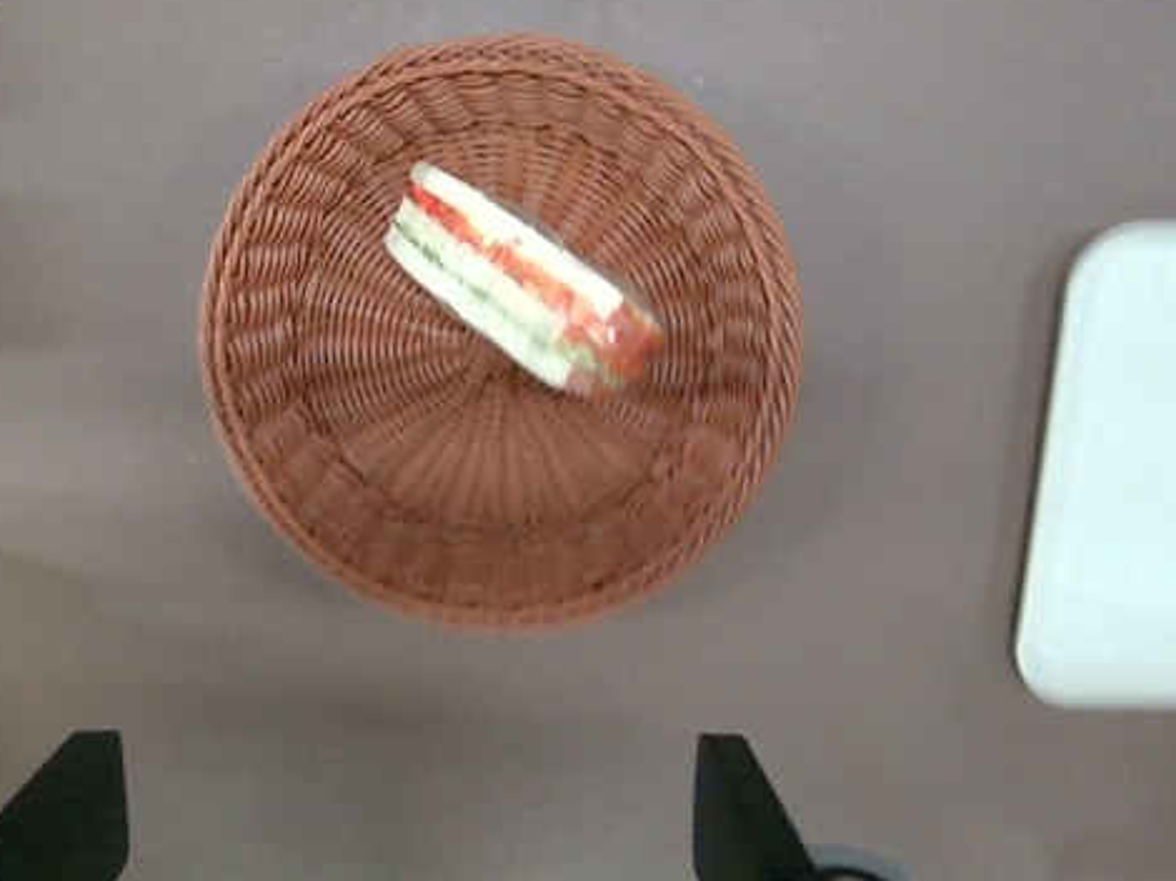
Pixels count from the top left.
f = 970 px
Tell me whether the basket @ column 341, row 481 is left or right of the sandwich in the image.
A: left
B: right
-> A
Is the basket @ column 341, row 481 too wide for fingers limited to a 8 inches opening?
A: No
B: Yes
-> B
The sandwich won't move. To reach it, does the basket @ column 341, row 481 go up or down in the image?
A: up
B: down
-> A
